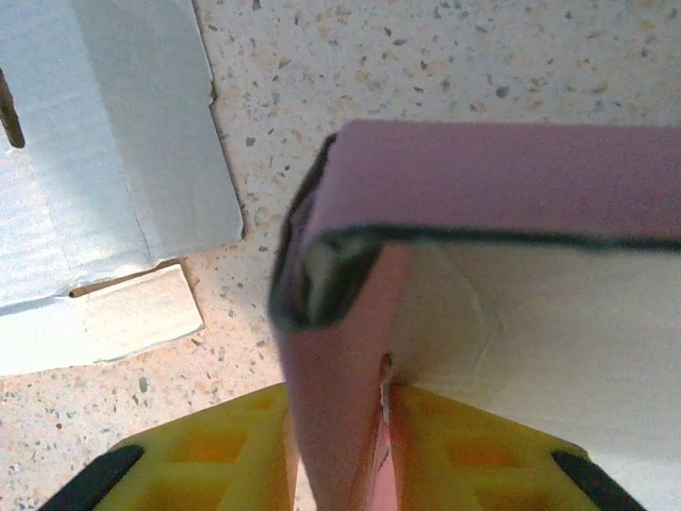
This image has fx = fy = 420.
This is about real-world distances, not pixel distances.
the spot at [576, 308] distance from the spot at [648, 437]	4.4cm
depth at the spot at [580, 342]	11.1cm
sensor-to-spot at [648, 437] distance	11.4cm
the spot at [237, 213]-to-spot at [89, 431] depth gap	2.2cm
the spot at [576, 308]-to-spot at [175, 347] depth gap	3.3cm
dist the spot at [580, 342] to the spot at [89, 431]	16.8cm
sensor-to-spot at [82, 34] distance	11.4cm
